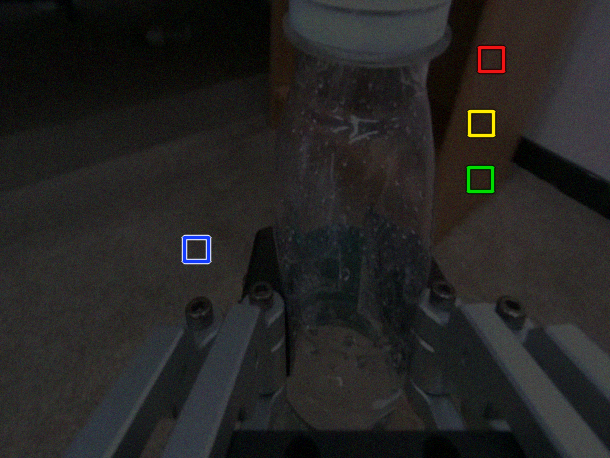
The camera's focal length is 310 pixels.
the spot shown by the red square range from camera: 37.1 cm
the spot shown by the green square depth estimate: 53.4 cm
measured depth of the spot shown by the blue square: 46.2 cm
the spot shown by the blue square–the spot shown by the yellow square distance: 43.5 cm
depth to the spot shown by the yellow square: 43.5 cm
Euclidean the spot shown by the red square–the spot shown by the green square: 20.1 cm
